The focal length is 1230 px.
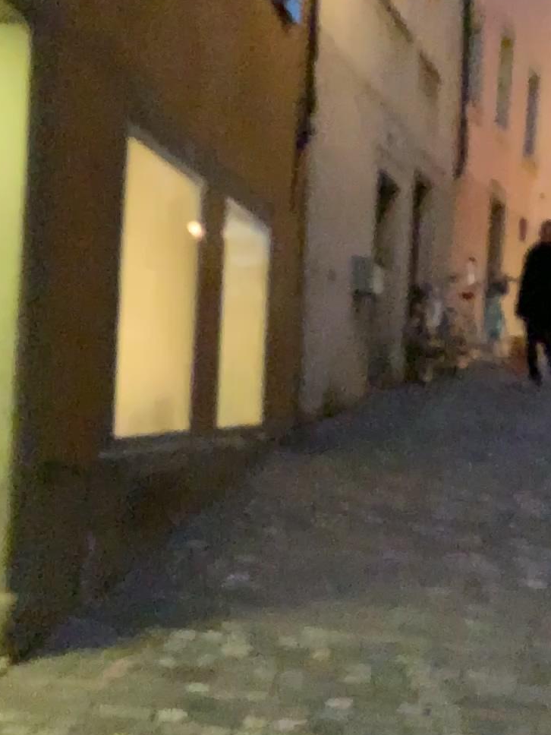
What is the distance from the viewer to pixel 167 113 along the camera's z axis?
5.12 meters

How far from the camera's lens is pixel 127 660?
12.5ft

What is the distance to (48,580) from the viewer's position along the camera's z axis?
4.16m

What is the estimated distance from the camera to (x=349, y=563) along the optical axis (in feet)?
16.0

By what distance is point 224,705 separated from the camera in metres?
3.39

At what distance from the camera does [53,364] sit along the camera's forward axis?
4.08 meters

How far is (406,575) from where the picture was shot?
15.6 feet

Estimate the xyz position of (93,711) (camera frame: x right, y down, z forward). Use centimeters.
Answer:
(-50, 95, 337)

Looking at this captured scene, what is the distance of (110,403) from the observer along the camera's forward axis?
4.58 meters

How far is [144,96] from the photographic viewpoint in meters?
4.87
